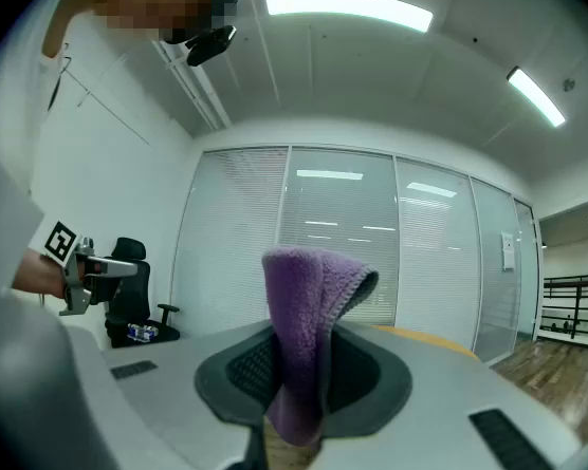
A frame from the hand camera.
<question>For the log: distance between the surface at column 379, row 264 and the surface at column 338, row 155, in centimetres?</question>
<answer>114 cm</answer>
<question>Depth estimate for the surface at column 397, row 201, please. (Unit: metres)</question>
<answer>1.32 m</answer>
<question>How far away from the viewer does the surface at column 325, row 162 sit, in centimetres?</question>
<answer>150 cm</answer>
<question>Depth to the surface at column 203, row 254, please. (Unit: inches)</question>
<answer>58 in</answer>
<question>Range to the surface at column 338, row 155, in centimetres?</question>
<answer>150 cm</answer>
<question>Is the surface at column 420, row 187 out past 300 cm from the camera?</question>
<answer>no</answer>
